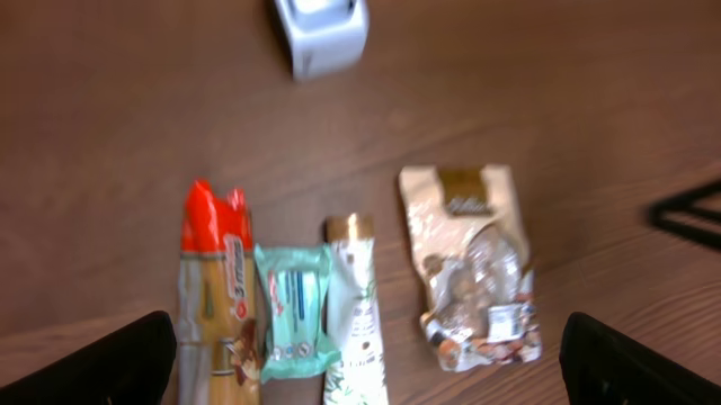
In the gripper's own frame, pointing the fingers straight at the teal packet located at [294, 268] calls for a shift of 6.7 centimetres left and 14.8 centimetres down.
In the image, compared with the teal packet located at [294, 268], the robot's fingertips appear lower.
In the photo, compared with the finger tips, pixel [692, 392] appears lower.
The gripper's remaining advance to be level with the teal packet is 23.1 centimetres.
